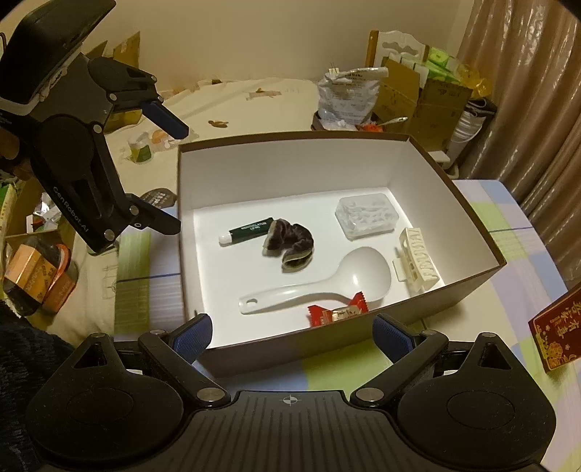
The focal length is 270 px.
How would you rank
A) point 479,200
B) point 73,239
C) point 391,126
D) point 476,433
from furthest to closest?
point 391,126
point 73,239
point 479,200
point 476,433

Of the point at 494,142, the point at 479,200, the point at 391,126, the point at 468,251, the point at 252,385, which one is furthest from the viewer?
the point at 494,142

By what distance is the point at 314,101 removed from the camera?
121.9cm

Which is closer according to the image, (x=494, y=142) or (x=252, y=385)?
(x=252, y=385)

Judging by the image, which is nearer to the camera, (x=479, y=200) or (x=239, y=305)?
(x=239, y=305)

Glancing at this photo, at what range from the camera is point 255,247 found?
35.3 centimetres

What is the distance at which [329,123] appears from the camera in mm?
988

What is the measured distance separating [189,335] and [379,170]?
15.71 inches

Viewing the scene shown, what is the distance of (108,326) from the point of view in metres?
0.514

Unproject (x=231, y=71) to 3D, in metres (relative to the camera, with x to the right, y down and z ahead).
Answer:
(-0.335, -1.020, 1.257)

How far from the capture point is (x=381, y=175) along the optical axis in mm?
426

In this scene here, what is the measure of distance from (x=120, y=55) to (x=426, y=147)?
4.863 feet

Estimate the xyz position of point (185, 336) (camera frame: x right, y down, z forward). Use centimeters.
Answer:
(-4.3, 3.5, 10.0)

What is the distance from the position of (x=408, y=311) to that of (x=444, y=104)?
3.773 feet

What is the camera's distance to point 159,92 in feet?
3.935

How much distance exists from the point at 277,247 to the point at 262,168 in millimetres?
112

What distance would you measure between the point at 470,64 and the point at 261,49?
1.339 m

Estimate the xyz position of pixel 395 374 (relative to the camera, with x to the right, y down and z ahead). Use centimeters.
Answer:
(2.9, 3.4, 6.4)

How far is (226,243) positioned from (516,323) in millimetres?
478

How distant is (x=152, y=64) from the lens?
106.7cm

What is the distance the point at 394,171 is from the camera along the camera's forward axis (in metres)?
0.416

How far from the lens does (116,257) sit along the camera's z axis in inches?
24.24

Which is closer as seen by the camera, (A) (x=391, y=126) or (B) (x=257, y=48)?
(A) (x=391, y=126)
